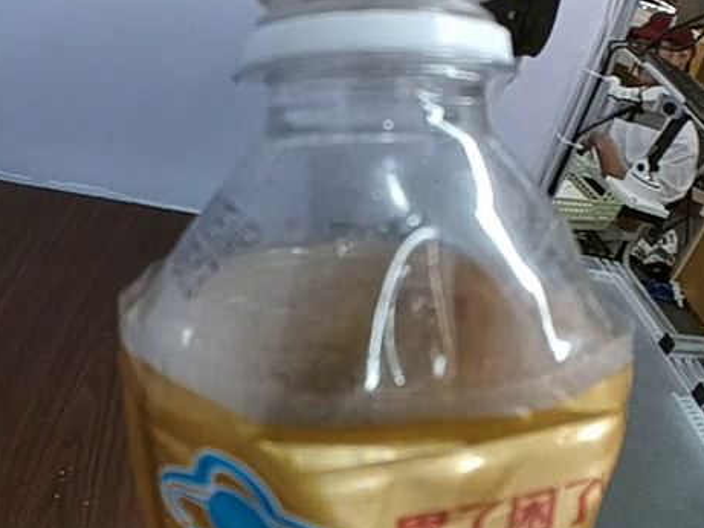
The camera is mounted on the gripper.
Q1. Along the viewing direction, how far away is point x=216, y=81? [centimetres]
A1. ~64.3 cm.

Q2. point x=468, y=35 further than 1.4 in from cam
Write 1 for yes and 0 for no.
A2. 1

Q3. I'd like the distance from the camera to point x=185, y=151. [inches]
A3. ~27.4 in.

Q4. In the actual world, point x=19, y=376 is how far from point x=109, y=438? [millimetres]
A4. ~112 mm.

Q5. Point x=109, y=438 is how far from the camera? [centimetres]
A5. ~38.6 cm.

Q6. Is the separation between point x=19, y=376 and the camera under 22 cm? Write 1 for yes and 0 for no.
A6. 0

